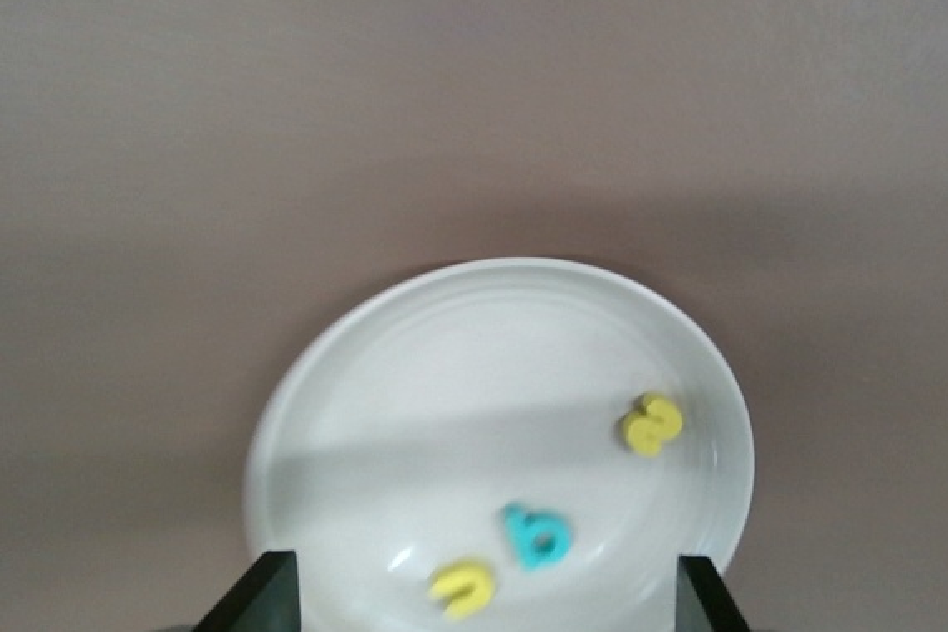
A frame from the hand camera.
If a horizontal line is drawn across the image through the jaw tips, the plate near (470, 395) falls above it.
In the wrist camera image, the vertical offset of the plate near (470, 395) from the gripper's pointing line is 24 millimetres up.
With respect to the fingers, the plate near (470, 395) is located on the left.
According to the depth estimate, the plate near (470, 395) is 260 millimetres from the camera.
